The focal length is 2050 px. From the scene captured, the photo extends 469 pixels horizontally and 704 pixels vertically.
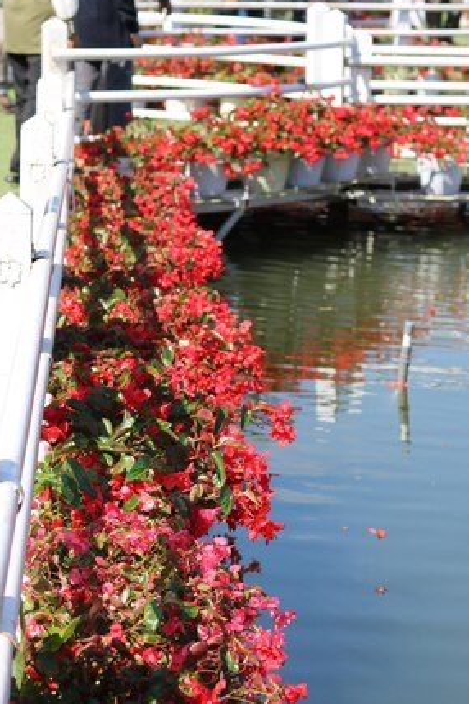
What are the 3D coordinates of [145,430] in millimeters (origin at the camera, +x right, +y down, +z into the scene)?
(-249, 219, 5719)

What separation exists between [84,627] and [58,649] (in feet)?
0.54

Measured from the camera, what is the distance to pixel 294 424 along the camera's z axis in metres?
9.54

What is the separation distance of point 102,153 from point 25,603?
8206 mm

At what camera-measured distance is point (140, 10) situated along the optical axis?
20787 mm

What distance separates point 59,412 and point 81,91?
25.0 ft

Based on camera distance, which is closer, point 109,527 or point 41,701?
point 41,701

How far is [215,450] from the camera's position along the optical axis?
5.59 meters

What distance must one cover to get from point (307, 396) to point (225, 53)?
4236mm

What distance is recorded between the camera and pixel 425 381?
1064 cm

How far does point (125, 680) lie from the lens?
3.91 m

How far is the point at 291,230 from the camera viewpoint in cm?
1586

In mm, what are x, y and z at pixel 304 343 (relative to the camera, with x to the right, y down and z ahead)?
(392, -46, 11545)

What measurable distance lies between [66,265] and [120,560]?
159 inches

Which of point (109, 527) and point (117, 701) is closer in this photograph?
point (117, 701)

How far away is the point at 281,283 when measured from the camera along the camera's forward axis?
44.4 feet

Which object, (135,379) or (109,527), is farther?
(135,379)

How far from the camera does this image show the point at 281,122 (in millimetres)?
14211

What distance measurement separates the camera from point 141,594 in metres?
4.23

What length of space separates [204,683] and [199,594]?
1.13 ft

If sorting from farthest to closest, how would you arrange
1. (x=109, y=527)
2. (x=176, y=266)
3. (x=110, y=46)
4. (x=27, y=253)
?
1. (x=110, y=46)
2. (x=176, y=266)
3. (x=27, y=253)
4. (x=109, y=527)

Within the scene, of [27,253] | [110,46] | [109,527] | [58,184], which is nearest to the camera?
[109,527]

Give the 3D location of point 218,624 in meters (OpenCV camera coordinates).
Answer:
(-0.03, 0.57, 4.25)
